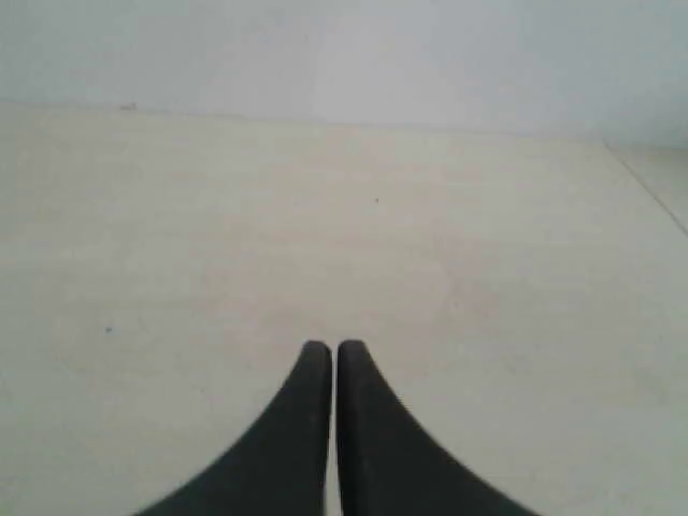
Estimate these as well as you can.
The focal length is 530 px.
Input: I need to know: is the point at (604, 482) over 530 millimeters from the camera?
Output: Nope.
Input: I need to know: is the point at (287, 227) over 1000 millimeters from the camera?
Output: Nope.
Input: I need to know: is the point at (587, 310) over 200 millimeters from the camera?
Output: Yep.
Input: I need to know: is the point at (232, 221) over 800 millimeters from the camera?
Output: Nope.
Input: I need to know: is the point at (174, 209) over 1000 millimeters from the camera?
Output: Nope.
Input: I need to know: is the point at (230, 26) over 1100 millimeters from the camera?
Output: Nope.
